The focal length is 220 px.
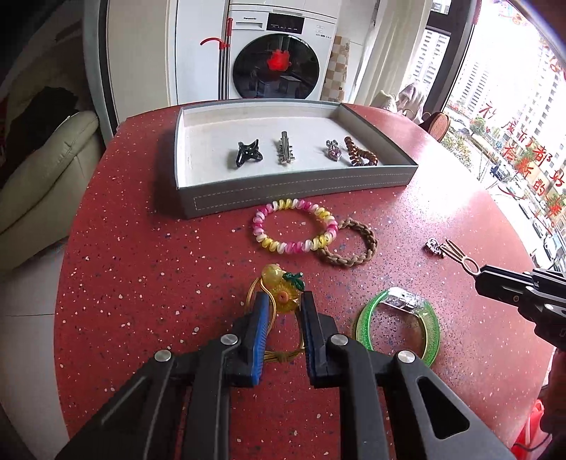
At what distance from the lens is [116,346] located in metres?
0.111

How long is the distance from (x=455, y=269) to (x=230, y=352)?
10.26 inches

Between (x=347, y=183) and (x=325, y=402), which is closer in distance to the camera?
(x=325, y=402)

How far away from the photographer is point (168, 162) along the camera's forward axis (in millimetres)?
240

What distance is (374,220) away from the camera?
0.225 metres

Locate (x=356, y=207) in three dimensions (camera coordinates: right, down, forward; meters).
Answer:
(0.079, -0.039, 0.234)

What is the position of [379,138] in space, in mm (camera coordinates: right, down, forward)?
(154, -168, 305)

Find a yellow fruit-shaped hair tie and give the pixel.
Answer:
(283,283)

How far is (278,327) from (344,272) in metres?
0.073

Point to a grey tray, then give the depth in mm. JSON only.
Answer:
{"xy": [283, 183], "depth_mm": 198}

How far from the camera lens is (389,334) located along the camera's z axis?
0.150 m

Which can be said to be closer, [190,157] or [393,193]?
[190,157]

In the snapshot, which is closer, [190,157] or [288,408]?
[288,408]

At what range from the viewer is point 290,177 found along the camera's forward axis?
0.637 feet

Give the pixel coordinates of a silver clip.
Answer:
(285,148)

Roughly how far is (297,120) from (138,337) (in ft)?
1.279

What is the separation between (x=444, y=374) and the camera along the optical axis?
12.6cm

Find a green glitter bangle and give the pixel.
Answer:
(400, 318)

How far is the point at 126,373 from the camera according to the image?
10.0cm

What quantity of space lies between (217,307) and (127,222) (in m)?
0.132

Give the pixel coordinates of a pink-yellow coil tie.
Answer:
(295,226)

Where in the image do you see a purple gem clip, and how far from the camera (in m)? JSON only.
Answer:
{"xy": [333, 150], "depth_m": 0.280}

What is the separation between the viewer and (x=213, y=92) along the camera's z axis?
2.708 ft
